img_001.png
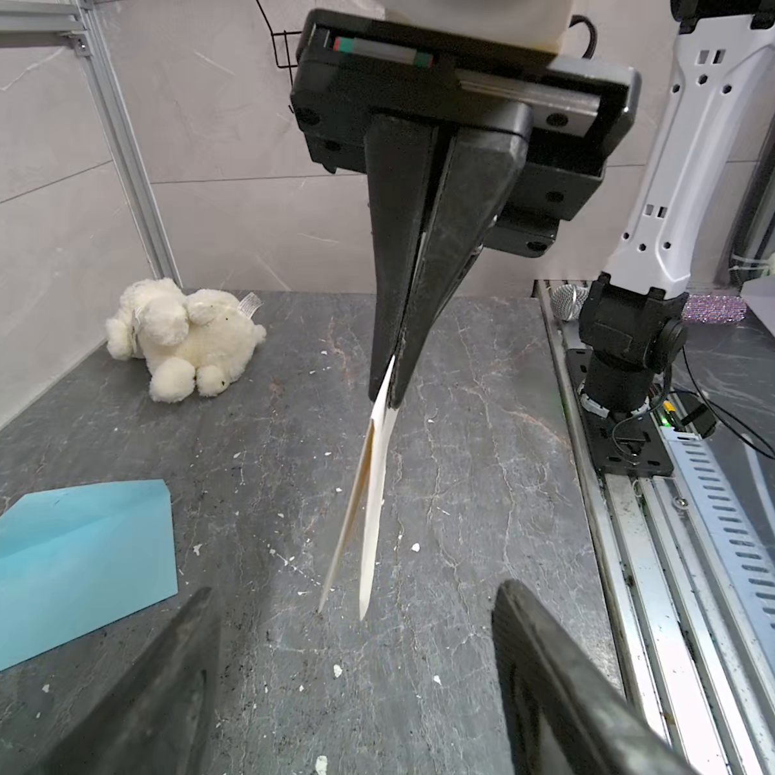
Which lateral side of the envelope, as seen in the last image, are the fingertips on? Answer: right
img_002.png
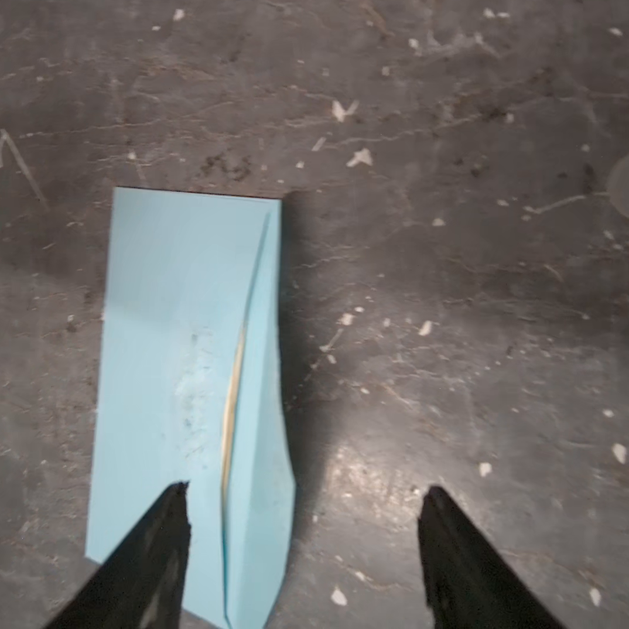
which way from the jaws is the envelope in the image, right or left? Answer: left
